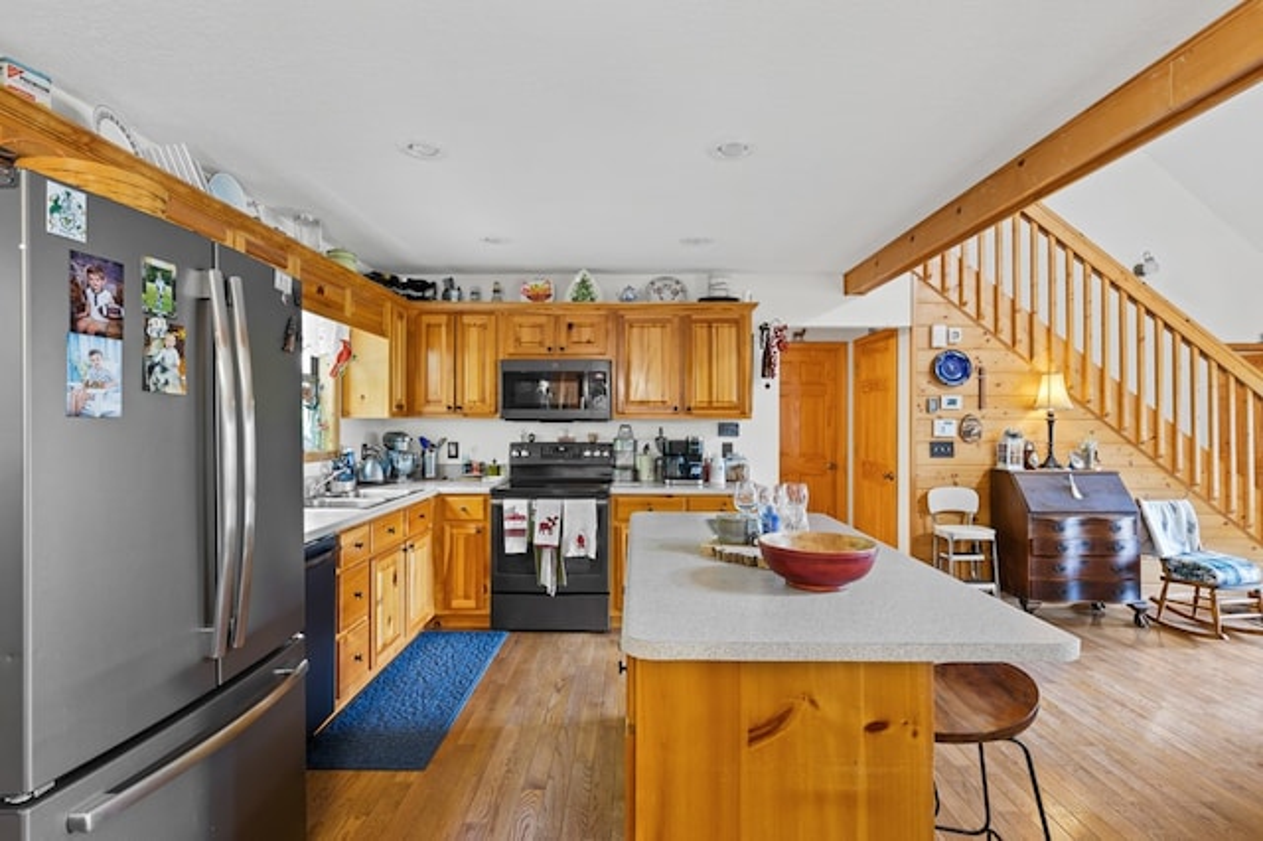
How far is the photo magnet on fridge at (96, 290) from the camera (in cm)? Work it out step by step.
Opposite edges: (96, 256), (96, 337)
Physical size: about 15.4 cm
Size in pixels = 337 - 256 = 81 px
Focal length: about 610 px
Distance = focal length * physical size / size in pixels = 610 * 15.4 / 81 = 116.0 cm
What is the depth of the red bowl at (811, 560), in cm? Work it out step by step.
Opposite edges: (760, 553), (877, 553)
Physical size: about 27.5 cm
Size in pixels = 877 - 760 = 117 px
Distance = focal length * physical size / size in pixels = 610 * 27.5 / 117 = 143.4 cm
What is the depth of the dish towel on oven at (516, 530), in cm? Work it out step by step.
Opposite edges: (515, 499), (517, 554)
Physical size: about 34.6 cm
Size in pixels = sqrt((517 - 515)^2 + (554 - 499)^2) = 55 px
Distance = focal length * physical size / size in pixels = 610 * 34.6 / 55 = 383.7 cm
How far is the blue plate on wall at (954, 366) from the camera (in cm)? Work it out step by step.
Opposite edges: (931, 368), (973, 368)
Physical size: about 31.8 cm
Size in pixels = 973 - 931 = 42 px
Distance = focal length * physical size / size in pixels = 610 * 31.8 / 42 = 461.9 cm
